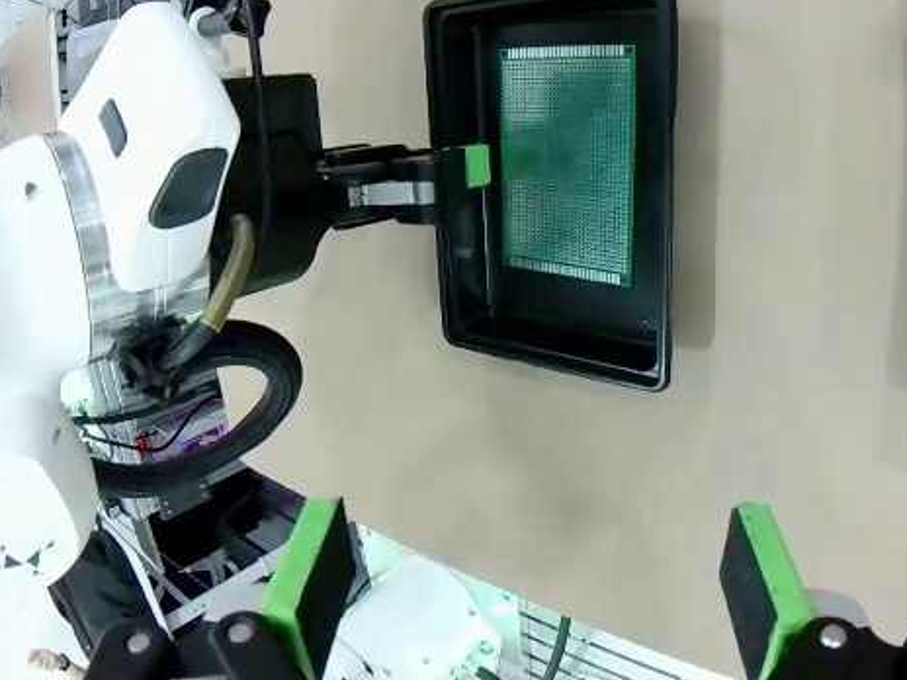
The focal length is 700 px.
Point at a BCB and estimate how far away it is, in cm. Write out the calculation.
Location: (569, 159)
Endpoints: (567, 45), (567, 276)
Span in the image = 276 - 45 = 231 px
Actual span ≈ 12.0 cm
Distance from the camera = focal length * actual span / span in the image = 700 * 12.0 / 231 = 36.4 cm
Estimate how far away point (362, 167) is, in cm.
28.3
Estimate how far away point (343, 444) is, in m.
0.547
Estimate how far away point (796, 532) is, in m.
0.333
